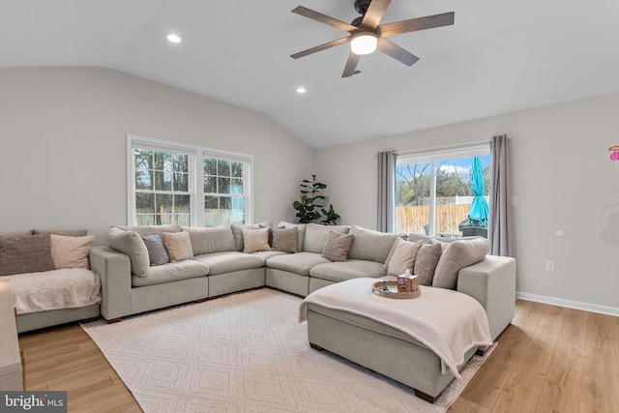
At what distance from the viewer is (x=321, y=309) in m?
2.42

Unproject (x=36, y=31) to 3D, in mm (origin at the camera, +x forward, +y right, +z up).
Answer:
(2721, -2423, 1553)

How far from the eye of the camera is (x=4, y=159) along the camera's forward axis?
3.27 metres

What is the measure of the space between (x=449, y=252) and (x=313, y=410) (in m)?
1.61

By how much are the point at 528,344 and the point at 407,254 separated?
1.22 meters

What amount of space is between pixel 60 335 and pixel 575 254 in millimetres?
5534

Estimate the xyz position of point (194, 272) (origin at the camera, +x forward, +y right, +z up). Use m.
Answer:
(3.62, -1.35, -0.78)

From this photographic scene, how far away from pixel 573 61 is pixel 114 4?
4457 millimetres

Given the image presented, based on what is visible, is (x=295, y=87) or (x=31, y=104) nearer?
(x=31, y=104)

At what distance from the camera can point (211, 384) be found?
2025 millimetres

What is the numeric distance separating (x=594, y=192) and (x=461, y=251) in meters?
2.30

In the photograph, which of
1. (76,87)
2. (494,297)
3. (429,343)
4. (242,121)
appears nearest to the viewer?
(429,343)

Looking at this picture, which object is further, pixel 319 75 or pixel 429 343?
pixel 319 75

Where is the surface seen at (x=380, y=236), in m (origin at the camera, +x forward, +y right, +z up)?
(3.93, 0.91, -0.38)

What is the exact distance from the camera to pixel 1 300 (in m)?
1.62

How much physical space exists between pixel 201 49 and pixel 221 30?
0.49 meters

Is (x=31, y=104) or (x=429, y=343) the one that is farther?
(x=31, y=104)

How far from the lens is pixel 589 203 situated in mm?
3553

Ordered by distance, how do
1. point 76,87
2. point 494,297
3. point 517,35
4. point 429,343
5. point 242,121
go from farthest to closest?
point 242,121, point 76,87, point 517,35, point 494,297, point 429,343

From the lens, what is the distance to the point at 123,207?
13.5 ft

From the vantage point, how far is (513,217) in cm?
407

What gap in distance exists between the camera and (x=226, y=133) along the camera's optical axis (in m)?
5.18

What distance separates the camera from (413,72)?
3912mm
